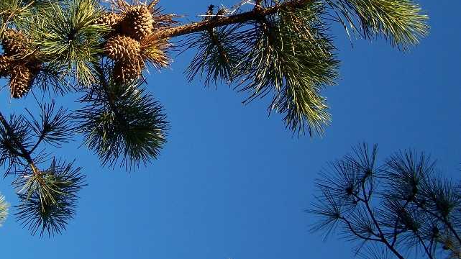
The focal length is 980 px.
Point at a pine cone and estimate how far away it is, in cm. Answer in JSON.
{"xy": [122, 48], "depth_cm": 150.3}
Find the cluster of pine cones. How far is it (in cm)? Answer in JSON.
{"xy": [127, 41], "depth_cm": 151.2}
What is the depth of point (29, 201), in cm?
173.7
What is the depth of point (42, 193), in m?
1.675
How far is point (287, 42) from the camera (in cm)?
156.1
